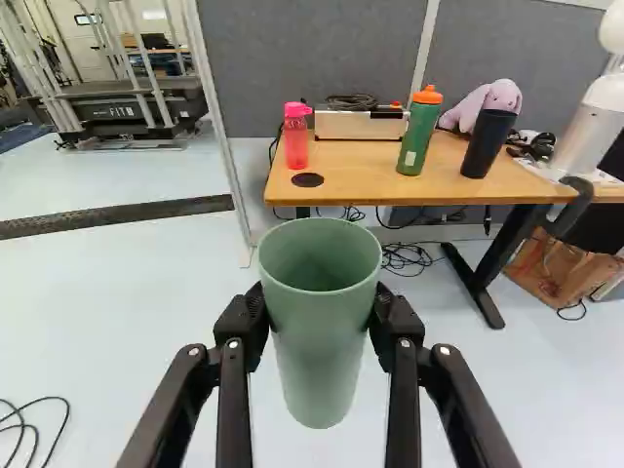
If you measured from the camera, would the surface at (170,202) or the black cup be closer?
black cup
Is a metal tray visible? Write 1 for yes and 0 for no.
0
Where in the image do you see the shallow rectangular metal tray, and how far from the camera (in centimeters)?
not visible
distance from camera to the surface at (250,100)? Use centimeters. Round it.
96
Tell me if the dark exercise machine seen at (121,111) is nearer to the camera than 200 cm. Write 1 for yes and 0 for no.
0
